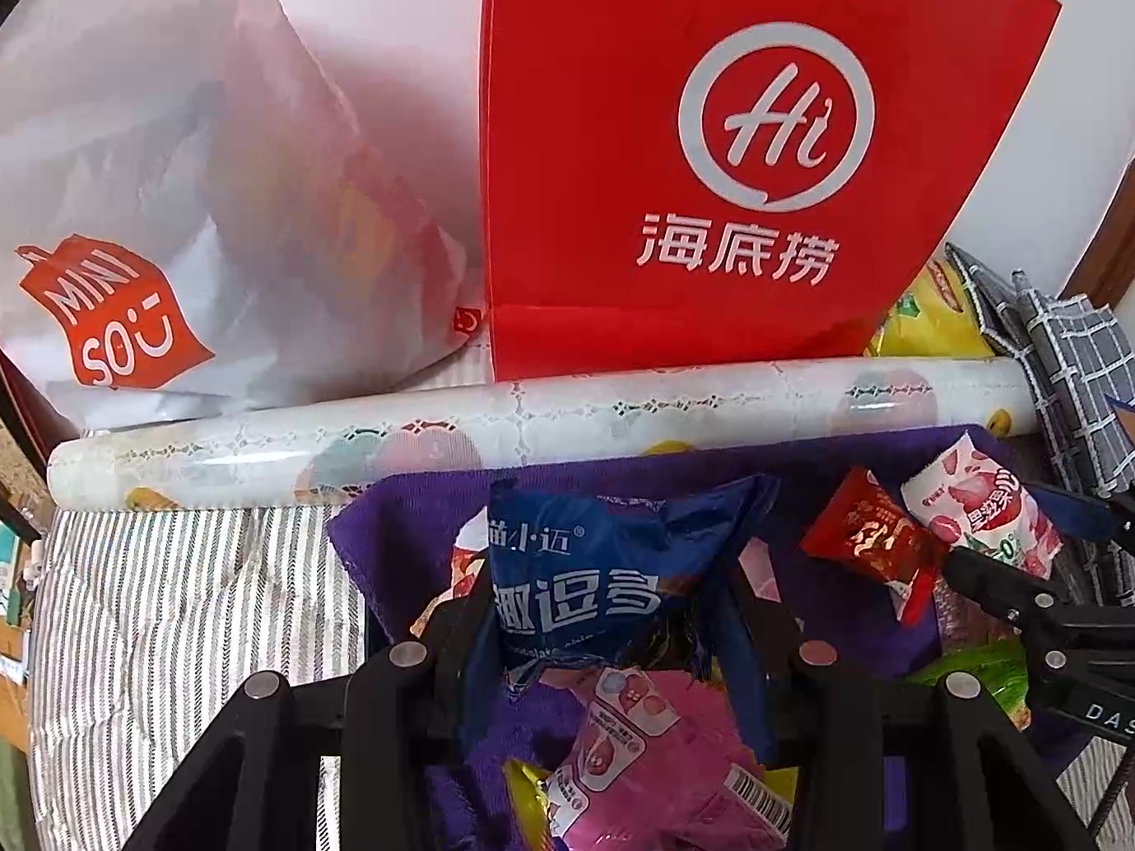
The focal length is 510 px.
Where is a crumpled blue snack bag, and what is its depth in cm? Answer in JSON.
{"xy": [604, 565], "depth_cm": 8.7}
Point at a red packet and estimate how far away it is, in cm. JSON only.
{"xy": [867, 541], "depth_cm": 20.8}
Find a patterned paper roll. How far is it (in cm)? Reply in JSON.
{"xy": [538, 417], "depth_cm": 19.9}
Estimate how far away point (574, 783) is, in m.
0.113
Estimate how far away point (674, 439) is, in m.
0.209
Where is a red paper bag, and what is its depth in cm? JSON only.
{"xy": [744, 146], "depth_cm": 17.0}
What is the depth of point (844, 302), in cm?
24.2
